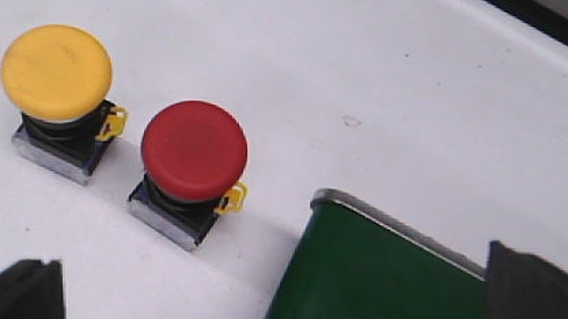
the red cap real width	3.8 centimeters
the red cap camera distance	24.3 centimeters
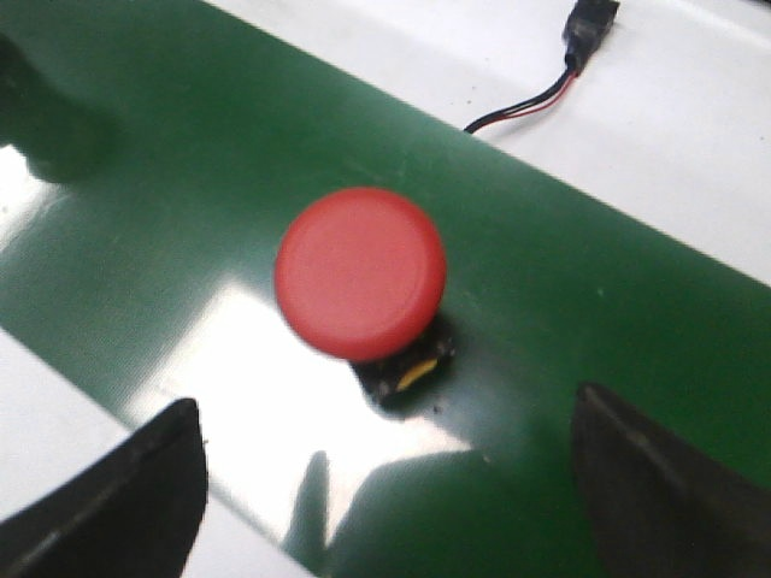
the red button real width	3.7 centimeters
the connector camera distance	29.3 centimeters
